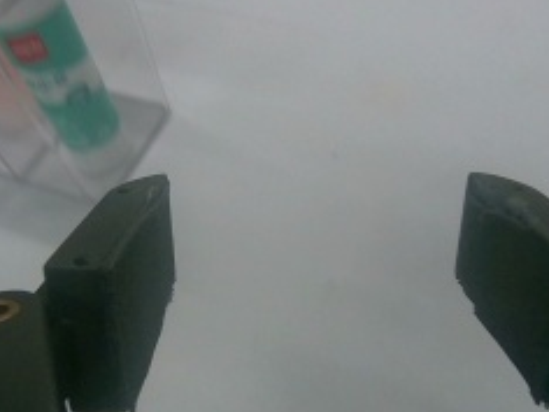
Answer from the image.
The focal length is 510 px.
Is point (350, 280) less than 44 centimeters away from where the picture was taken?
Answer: Yep
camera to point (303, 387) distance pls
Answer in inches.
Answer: 6.2 inches
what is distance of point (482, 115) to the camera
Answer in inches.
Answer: 8.6 inches
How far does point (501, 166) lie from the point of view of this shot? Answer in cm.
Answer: 20.2 centimeters
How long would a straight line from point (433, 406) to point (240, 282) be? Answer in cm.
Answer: 7.5 centimeters
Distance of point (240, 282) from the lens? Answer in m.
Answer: 0.180 meters
